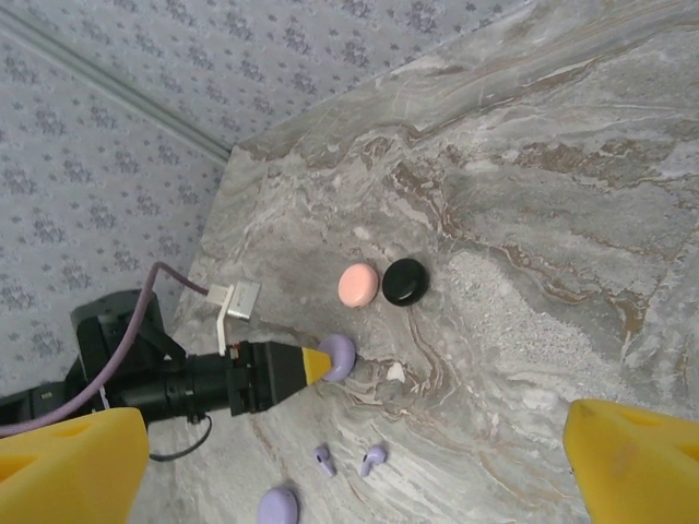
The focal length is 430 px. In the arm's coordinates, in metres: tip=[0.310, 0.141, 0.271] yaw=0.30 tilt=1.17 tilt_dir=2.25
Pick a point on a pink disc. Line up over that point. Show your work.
Pink disc: at (357, 286)
Going straight down, the gripper lands at: (637, 494)
Error right in the image ≈ -0.191 m
Error up in the image ≈ 0.210 m
Image right, in the arm's axes = (cos(yaw), sin(yaw)) = (cos(0.30), sin(0.30)) = (0.955, 0.296)
Image up, in the arm's axes = (-sin(yaw), cos(yaw)) = (-0.296, 0.955)
Move = error right * image right + error up * image up = -0.191 * (0.955, 0.296) + 0.210 * (-0.296, 0.955) = (-0.245, 0.144) m
Goal = tip + move = (0.310, 0.141) + (-0.245, 0.144) = (0.065, 0.285) m
Length of the move = sqrt((-0.245)^2 + 0.144^2) = 0.284 m
Lined up before the move (within 0.02 m)? 0.284 >= 0.02, so no
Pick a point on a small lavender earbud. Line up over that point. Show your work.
Small lavender earbud: at (321, 452)
Going straight down, the gripper lands at: (637, 494)
Error right in the image ≈ -0.257 m
Error up in the image ≈ 0.054 m
Image right, in the arm's axes = (cos(yaw), sin(yaw)) = (cos(0.30), sin(0.30)) = (0.955, 0.296)
Image up, in the arm's axes = (-sin(yaw), cos(yaw)) = (-0.296, 0.955)
Move = error right * image right + error up * image up = -0.257 * (0.955, 0.296) + 0.054 * (-0.296, 0.955) = (-0.261, -0.025) m
Goal = tip + move = (0.310, 0.141) + (-0.261, -0.025) = (0.049, 0.116) m
Length of the move = sqrt((-0.261)^2 + (-0.025)^2) = 0.262 m
Lined up before the move (within 0.02 m)? 0.262 >= 0.02, so no
